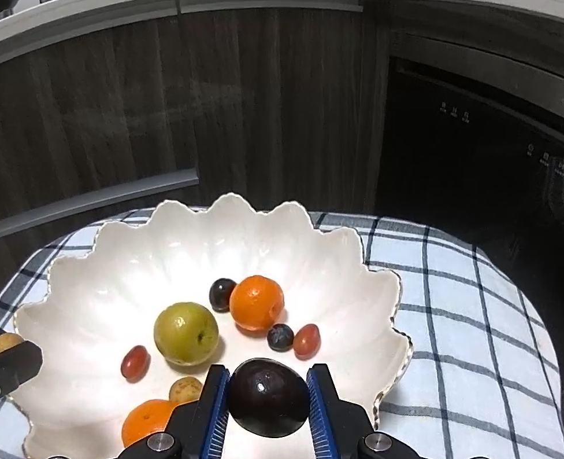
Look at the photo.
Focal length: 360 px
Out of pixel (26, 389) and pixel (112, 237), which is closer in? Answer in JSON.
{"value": "pixel (26, 389)"}

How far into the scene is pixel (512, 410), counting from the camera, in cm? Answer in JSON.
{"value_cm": 20.7}

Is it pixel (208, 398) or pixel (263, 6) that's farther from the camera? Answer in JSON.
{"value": "pixel (263, 6)"}

